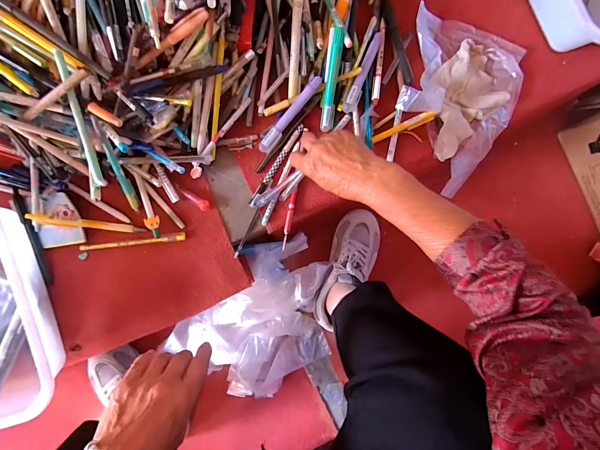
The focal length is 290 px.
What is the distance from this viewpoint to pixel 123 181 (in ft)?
1.304

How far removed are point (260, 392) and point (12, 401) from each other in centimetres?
38.0

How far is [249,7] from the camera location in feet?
1.172

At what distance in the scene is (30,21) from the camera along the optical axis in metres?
0.308

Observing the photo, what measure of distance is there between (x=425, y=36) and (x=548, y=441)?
49.5 centimetres

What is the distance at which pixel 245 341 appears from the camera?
22.25 inches

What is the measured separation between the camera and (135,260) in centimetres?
42.5

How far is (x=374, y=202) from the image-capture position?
0.315 metres

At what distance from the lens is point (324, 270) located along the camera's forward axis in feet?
1.806

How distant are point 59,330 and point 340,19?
1.924 ft

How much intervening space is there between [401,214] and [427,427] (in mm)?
183

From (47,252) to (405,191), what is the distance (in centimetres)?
48.6

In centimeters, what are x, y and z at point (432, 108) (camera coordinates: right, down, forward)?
(19.1, -16.8, 41.9)

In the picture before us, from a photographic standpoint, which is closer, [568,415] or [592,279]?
[568,415]

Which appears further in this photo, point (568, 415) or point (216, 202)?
point (216, 202)

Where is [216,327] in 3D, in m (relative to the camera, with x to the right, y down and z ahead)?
(-0.164, 0.201, 0.572)

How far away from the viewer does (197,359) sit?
309mm

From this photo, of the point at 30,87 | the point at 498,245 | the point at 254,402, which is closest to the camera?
the point at 498,245

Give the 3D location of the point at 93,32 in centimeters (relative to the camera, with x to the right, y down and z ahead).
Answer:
(-22.8, -21.3, 32.2)

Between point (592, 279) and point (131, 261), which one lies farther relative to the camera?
point (592, 279)

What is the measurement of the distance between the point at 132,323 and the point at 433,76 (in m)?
0.598

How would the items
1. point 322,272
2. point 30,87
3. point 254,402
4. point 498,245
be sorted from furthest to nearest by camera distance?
point 254,402 > point 322,272 > point 30,87 > point 498,245

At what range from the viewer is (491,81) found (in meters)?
0.453
